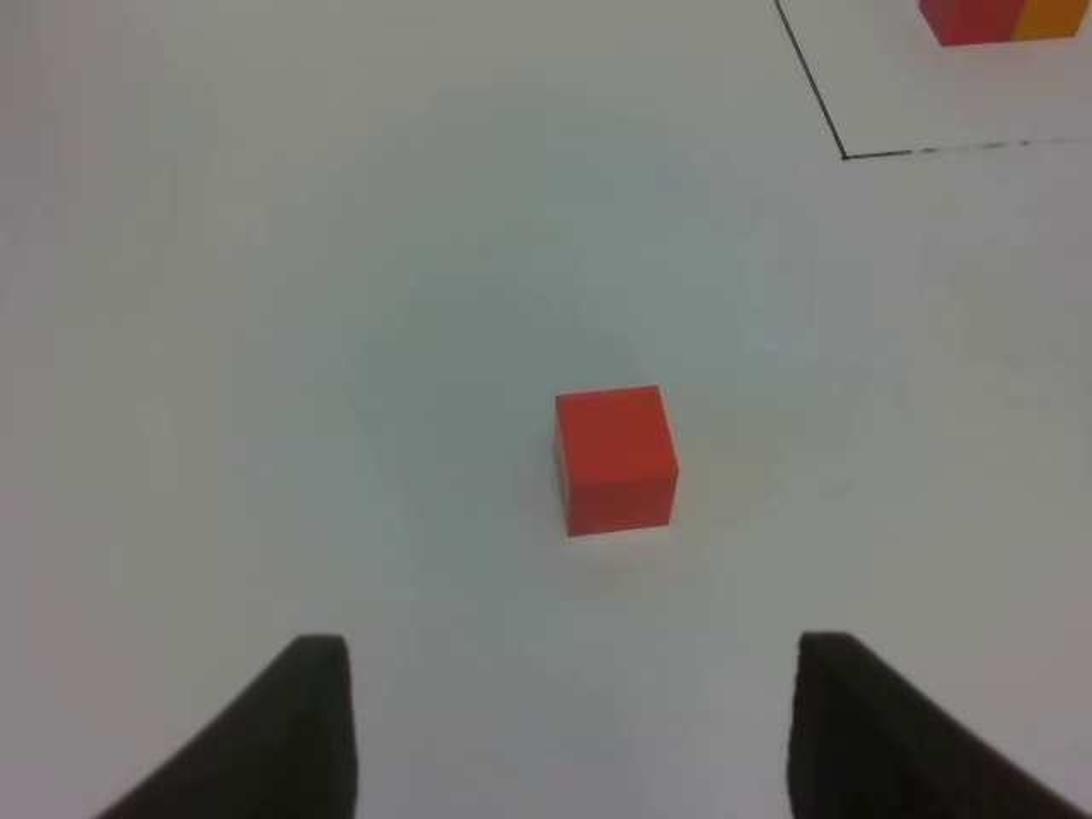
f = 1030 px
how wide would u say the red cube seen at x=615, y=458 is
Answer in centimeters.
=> ~4.0 centimeters.
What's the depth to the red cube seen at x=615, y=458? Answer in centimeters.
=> ~35.3 centimeters.
